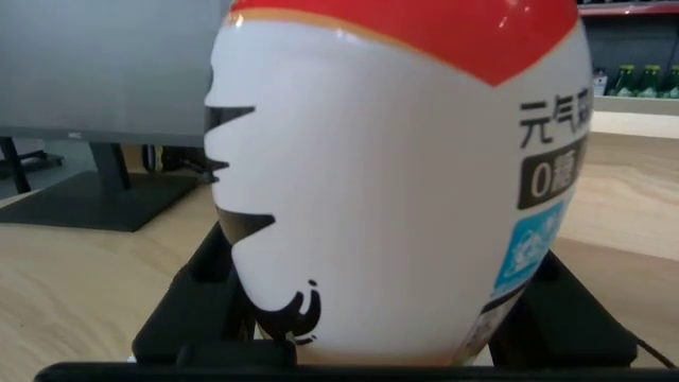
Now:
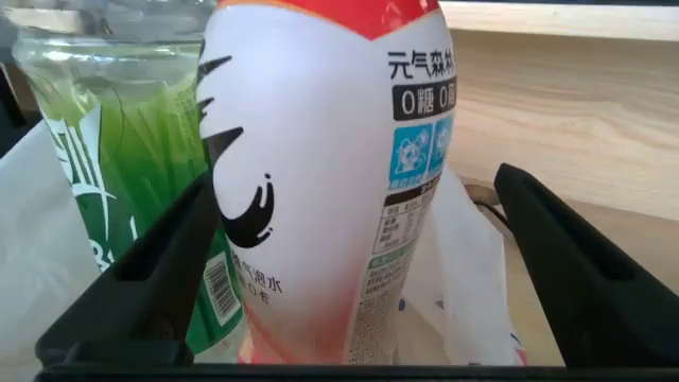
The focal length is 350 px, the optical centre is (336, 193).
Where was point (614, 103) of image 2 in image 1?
[631, 168]
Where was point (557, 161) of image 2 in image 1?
[586, 213]
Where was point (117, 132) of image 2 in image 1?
hidden
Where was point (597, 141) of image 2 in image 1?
[619, 198]
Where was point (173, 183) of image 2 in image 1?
hidden
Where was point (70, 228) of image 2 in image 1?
hidden
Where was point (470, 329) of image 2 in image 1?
hidden
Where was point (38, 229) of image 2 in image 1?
hidden
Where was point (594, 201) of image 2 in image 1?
[621, 246]
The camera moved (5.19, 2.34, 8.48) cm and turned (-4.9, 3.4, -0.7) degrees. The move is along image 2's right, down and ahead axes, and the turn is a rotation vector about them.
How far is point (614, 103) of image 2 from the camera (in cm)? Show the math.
Same point in image 1: (631, 168)
Lens distortion: small
With the camera's turn undone = (631, 168) rotated by (4.9, -3.4, 0.7) degrees = (600, 143)
Parallax in y = 143 - 103 = 40 px
Pixels from centre = 143 - 193 = -50 px
Depth = (focal length * move down - pixels from centre * move ahead) / parallax = (350 * 2.34 - (-50) * 8.48) / 40 = (819 - (-424)) / 40 = 1243 / 40 = 31.1 cm
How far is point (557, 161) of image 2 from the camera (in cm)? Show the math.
Same point in image 1: (586, 213)
Lens distortion: small
With the camera's turn undone = (586, 213) rotated by (4.9, -3.4, 0.7) degrees = (555, 186)
Parallax in y = 186 - 161 = 25 px
Pixels from centre = 186 - 193 = -7 px
Depth = (focal length * move down - pixels from centre * move ahead) / parallax = (350 * 2.34 - (-7) * 8.48) / 25 = (819 - (-59.36)) / 25 = 878.36 / 25 = 35.1 cm
